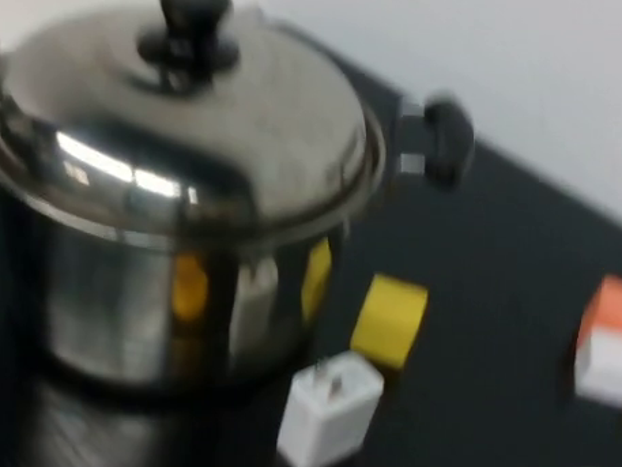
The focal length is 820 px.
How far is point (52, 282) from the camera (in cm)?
44.8
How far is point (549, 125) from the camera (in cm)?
73.7
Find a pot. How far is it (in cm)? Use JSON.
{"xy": [181, 158], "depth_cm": 39.3}
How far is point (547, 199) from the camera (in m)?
0.691
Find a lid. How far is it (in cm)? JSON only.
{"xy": [162, 120], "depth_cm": 40.3}
